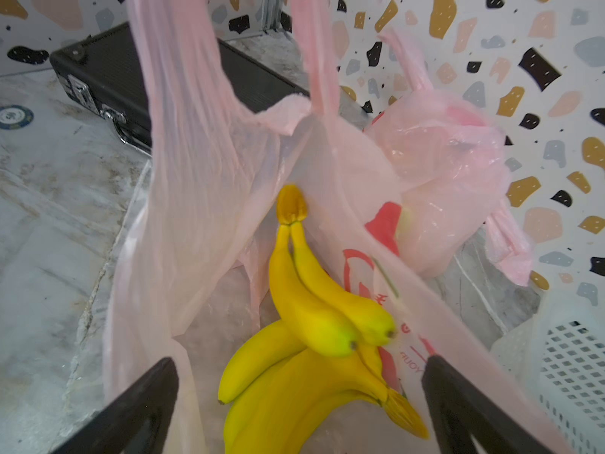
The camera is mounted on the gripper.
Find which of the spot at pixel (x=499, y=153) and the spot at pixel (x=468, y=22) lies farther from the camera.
The spot at pixel (x=468, y=22).
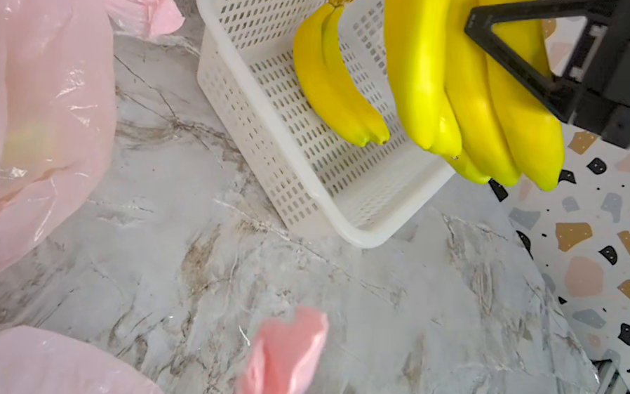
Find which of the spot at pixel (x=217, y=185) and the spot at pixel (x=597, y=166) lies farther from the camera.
The spot at pixel (x=597, y=166).
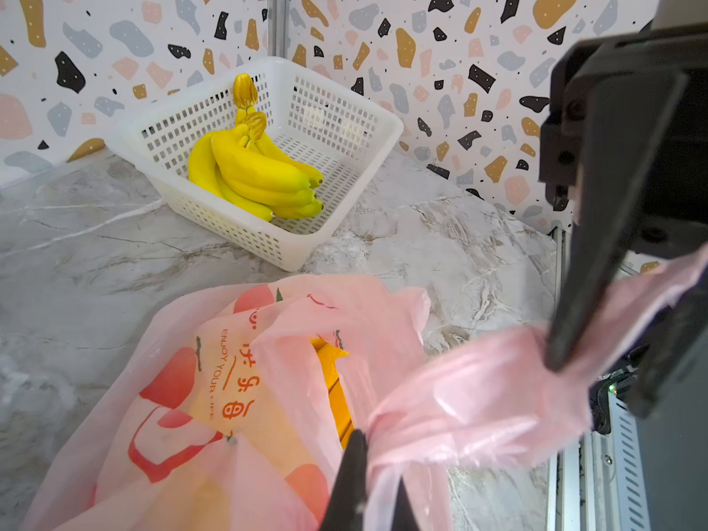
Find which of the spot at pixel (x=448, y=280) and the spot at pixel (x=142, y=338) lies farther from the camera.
The spot at pixel (x=448, y=280).
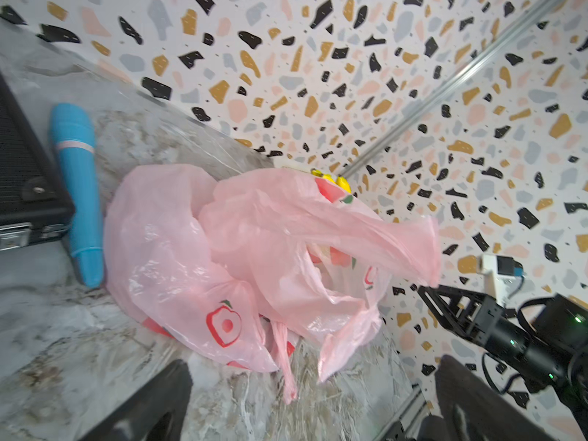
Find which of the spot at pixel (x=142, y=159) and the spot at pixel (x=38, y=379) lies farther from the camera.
The spot at pixel (x=142, y=159).
